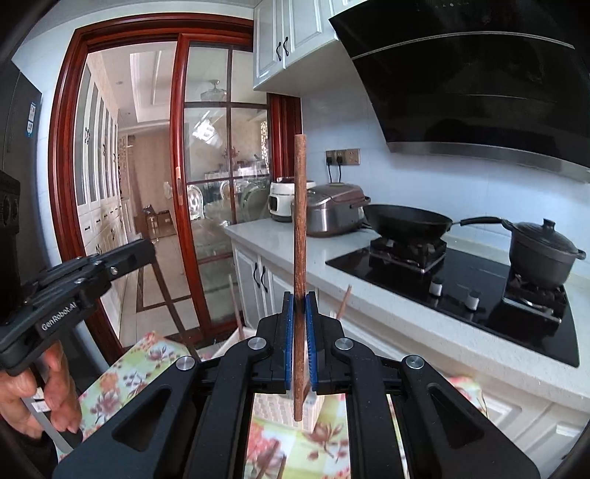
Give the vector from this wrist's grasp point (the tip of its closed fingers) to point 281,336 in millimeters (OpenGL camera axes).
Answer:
(-7, -1, 44)

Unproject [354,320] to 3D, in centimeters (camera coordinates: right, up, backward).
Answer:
(15.6, -20.4, -57.3)

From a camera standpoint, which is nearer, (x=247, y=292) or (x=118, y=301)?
(x=247, y=292)

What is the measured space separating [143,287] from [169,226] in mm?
3230

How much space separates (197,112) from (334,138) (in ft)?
2.772

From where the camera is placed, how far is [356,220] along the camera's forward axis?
3.258ft

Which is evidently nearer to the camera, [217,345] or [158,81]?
[217,345]

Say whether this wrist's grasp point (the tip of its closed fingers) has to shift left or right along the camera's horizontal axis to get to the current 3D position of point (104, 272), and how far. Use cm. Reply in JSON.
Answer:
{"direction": "left", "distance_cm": 11.8}

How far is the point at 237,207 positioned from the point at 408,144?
3.584 feet

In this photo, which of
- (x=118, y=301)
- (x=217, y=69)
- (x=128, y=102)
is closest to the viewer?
(x=217, y=69)

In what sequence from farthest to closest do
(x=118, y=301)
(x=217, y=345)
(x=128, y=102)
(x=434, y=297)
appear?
(x=128, y=102), (x=118, y=301), (x=217, y=345), (x=434, y=297)

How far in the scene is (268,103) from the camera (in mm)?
1356

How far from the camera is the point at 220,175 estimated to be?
1.328 m

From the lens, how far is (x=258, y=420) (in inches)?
11.67

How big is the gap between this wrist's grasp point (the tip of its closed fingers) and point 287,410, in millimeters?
235

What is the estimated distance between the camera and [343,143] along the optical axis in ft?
3.831

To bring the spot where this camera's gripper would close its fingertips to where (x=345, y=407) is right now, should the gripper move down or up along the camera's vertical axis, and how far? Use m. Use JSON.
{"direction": "down", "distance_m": 0.249}

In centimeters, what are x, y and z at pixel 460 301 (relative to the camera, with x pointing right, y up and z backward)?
(38.1, -13.6, -41.9)

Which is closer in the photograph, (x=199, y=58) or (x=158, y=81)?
(x=199, y=58)

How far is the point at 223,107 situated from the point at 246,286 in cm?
111.7

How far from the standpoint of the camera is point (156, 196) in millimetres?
4870

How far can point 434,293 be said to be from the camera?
0.450m

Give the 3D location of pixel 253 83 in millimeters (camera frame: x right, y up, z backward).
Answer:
(-261, 974, -1116)

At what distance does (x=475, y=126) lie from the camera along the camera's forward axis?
1.614ft

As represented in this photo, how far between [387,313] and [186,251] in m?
1.189

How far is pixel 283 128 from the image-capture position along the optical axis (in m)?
1.431

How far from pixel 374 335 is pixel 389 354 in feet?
0.215
